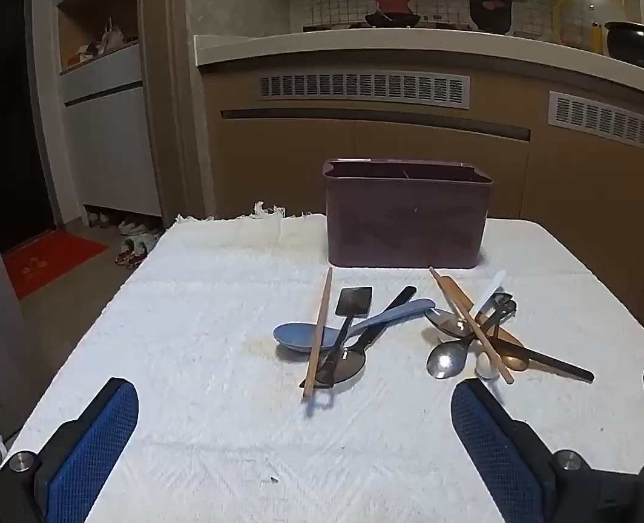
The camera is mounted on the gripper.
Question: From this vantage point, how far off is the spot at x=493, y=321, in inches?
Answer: 12.5 inches

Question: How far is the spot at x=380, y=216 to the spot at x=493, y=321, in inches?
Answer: 6.4 inches

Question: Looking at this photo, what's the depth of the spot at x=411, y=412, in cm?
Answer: 24.2 centimetres

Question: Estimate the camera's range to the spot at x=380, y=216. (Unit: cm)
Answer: 39.6 centimetres

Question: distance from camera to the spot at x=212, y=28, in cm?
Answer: 102.2 centimetres

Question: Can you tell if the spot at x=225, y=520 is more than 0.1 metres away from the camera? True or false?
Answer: true

